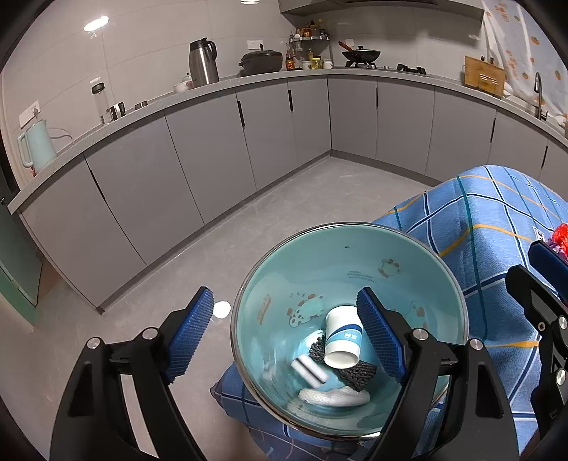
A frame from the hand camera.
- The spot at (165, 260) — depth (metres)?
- About 1.07 m from the camera.
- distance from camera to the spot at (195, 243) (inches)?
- About 47 in.
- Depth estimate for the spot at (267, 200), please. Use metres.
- 1.41 m or so.
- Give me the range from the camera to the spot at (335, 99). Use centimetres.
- The depth is 144 cm.
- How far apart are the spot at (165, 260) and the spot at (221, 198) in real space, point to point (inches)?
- Approximately 18 in.
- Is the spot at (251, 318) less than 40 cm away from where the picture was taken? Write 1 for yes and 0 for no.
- 1
